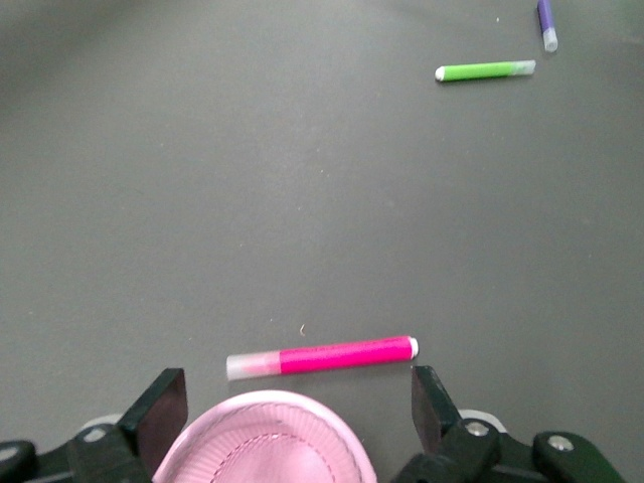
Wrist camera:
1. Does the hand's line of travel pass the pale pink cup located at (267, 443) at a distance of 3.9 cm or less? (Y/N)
N
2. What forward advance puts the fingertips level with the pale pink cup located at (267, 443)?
6.4 cm or so.
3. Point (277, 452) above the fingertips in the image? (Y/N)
N.
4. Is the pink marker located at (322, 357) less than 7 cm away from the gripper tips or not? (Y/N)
N
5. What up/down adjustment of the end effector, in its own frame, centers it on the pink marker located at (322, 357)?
The up/down move of the end effector in its own frame that lines it up with the pink marker located at (322, 357) is 2.4 cm down.
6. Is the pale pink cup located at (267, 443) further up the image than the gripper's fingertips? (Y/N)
N.
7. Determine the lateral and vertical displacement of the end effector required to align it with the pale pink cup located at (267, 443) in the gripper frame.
Move 2.5 cm to the left and 6.2 cm down.
